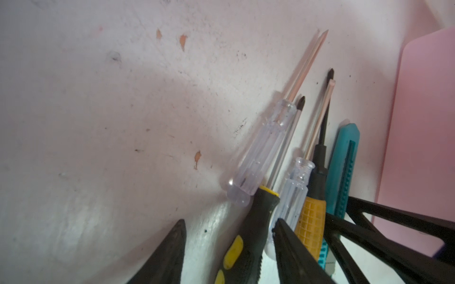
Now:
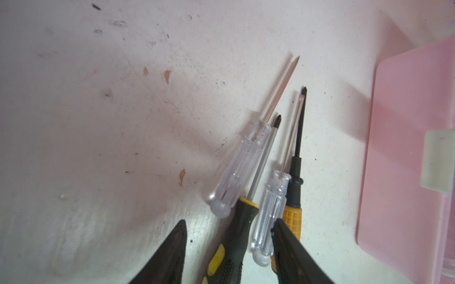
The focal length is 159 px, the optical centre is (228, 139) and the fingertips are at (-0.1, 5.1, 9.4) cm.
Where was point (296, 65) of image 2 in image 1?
[322, 42]
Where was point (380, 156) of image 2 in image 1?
[402, 148]
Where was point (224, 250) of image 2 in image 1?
[243, 241]
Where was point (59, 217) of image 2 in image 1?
[60, 198]
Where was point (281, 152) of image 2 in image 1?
[305, 139]
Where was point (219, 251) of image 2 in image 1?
[235, 243]
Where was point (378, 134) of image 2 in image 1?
[402, 123]
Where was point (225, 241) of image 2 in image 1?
[243, 232]
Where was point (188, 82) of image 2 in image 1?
[206, 51]
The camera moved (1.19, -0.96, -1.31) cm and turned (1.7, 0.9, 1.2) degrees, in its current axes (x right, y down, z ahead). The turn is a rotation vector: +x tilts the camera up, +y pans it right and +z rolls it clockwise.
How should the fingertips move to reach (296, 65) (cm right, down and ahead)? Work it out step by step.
In image 1: (322, 42)
Lens distortion: small
With the camera's turn undone = (322, 42) rotated by (-1.7, -0.9, -1.2) degrees = (315, 47)
Disparity in x = 315 - 296 = 19 px
Pixels from centre = 315 - 228 = 87 px
Depth = (focal length * move right - pixels from centre * move ahead) / disparity = (159 * 1.19 - 87 * (-1.31)) / 19 = (189.21 - (-113.97)) / 19 = 303.18 / 19 = 16.0 cm
Right of the camera: about 6.7 cm
Down from the camera: about -6.9 cm
Offset = (right, down, depth) - fingertips = (6.7, -6.9, 16.0) - (-0.1, 5.1, 9.4) = (6.8, -12.0, 6.6) cm
Would the fingertips close on that exact spot? no
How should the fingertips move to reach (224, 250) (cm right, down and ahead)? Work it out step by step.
In image 1: (243, 241)
Lens distortion: small
With the camera's turn undone = (243, 241) rotated by (-1.7, -0.9, -1.2) degrees = (243, 247)
Disparity in x = 243 - 224 = 19 px
Pixels from centre = 243 - 228 = 15 px
Depth = (focal length * move right - pixels from centre * move ahead) / disparity = (159 * 1.19 - 15 * (-1.31)) / 19 = (189.21 - (-19.65)) / 19 = 208.86 / 19 = 11.0 cm
Right of the camera: about -0.3 cm
Down from the camera: about 7.2 cm
Offset = (right, down, depth) - fingertips = (-0.3, 7.2, 11.0) - (-0.1, 5.1, 9.4) = (-0.2, 2.1, 1.6) cm
Would the fingertips close on that exact spot? no
